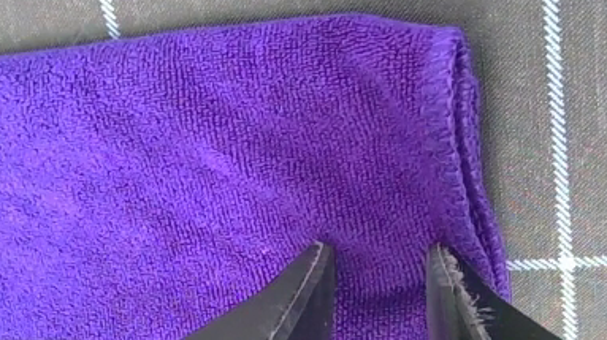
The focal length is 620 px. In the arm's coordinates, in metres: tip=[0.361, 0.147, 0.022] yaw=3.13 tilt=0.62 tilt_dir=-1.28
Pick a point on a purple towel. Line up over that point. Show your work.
Purple towel: at (97, 195)
Where the gripper would land: (381, 258)
Offset right in the image ≈ -0.075 m
Offset up in the image ≈ 0.011 m
Image right, in the arm's axes = (cos(yaw), sin(yaw)) = (cos(3.13), sin(3.13)) = (-1.000, 0.012)
Image up, in the arm's axes = (-sin(yaw), cos(yaw)) = (-0.012, -1.000)
Move = offset right * image right + offset up * image up = -0.075 * (-1.000, 0.012) + 0.011 * (-0.012, -1.000) = (0.075, -0.012) m
Target = tip + move = (0.361, 0.147) + (0.075, -0.012) = (0.436, 0.135) m
Distance to move = sqrt(0.075^2 + (-0.012)^2) = 0.076 m
Already lined up (within 0.02 m)? 0.076 >= 0.02, so no
